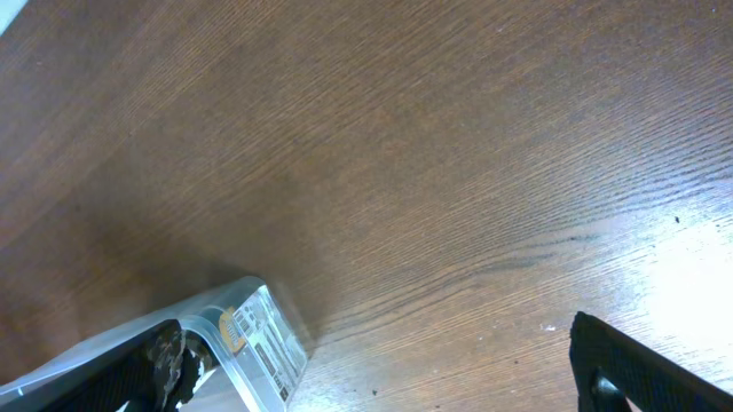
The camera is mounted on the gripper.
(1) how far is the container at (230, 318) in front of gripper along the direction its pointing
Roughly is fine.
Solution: Around 16 cm forward.
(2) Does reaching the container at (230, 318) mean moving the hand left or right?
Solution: Should be left.
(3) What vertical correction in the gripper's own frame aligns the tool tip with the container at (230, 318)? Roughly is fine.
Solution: It's 14 cm down in the gripper's frame.
